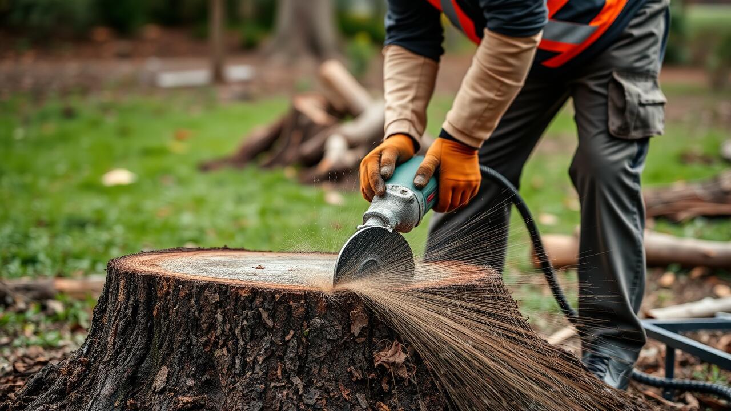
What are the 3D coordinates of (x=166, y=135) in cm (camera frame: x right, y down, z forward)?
(-221, -78, 739)

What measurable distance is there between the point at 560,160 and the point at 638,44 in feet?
15.9

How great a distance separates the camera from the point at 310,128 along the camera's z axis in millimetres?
6391

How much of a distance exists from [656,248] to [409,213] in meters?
2.62

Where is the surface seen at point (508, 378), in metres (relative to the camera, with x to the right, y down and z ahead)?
(0.38, 0.46, 1.78)

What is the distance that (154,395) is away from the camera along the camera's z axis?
5.62 ft

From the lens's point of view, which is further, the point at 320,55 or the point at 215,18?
the point at 320,55

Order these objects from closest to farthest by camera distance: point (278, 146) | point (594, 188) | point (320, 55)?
point (594, 188) < point (278, 146) < point (320, 55)

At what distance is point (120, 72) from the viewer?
11.2 meters

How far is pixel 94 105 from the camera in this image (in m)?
8.48

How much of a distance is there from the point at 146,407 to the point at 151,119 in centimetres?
680

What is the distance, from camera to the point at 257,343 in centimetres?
169

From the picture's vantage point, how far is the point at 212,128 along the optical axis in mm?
7906

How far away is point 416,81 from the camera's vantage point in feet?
7.73

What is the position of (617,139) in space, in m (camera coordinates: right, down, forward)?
(0.83, -0.22, 2.20)

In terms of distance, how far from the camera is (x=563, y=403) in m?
1.83

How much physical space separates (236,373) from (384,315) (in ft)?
1.32

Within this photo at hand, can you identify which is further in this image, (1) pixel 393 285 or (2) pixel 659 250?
(2) pixel 659 250

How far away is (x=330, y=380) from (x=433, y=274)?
1.65 feet

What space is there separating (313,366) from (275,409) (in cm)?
14

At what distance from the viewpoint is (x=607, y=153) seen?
2186 mm

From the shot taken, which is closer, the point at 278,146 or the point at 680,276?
the point at 680,276

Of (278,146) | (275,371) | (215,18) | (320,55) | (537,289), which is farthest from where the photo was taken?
(320,55)
